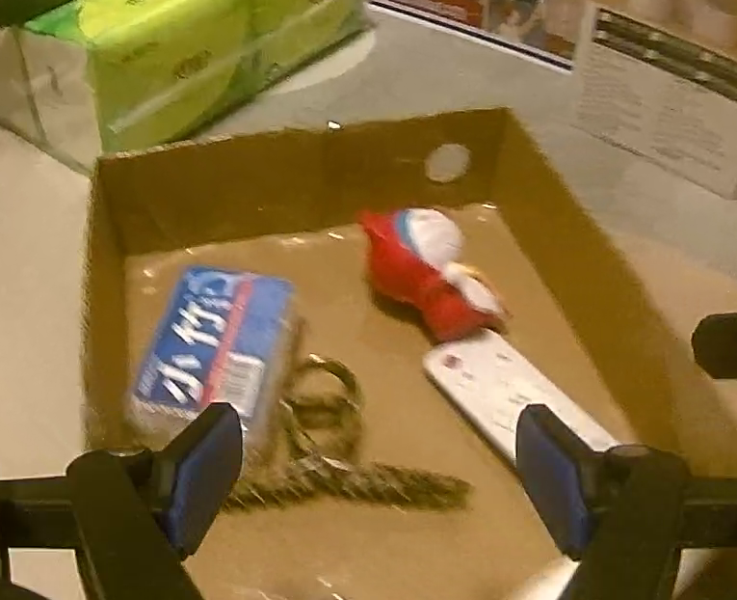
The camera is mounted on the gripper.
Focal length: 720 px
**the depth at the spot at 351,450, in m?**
0.283 m

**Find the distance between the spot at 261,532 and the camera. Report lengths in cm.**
25.7 cm

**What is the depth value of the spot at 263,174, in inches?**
13.5 in

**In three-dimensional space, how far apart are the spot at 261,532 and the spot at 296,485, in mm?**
23 mm

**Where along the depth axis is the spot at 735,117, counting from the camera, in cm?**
37.8 cm

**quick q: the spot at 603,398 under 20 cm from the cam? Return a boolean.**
False

